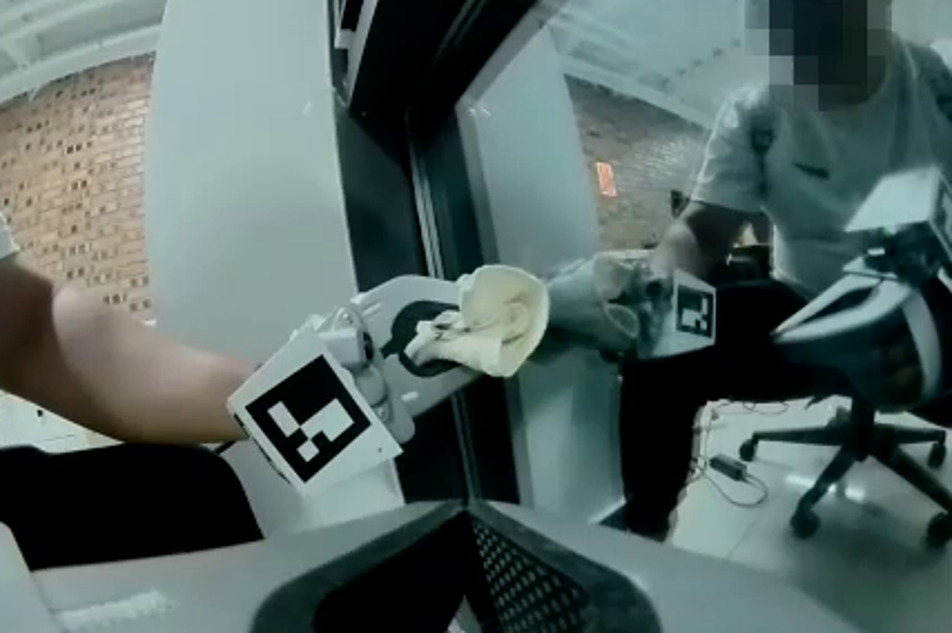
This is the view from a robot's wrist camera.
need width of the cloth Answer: 8.0 cm
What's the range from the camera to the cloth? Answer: 22.6 cm
